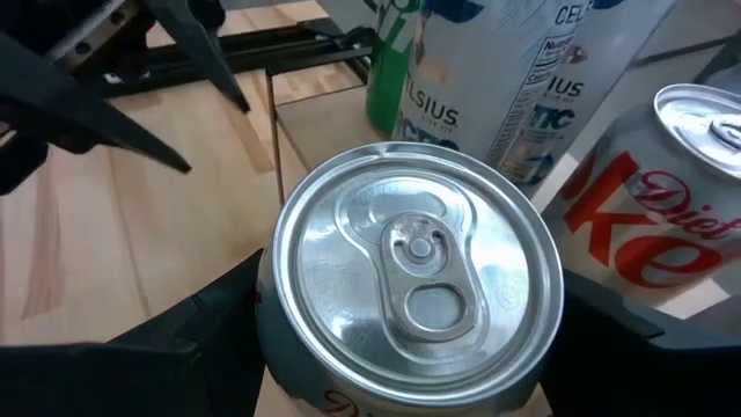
Say whether the silver Diet Coke can located at (408, 272) is less than 20 millimetres from the pincer tips.

no

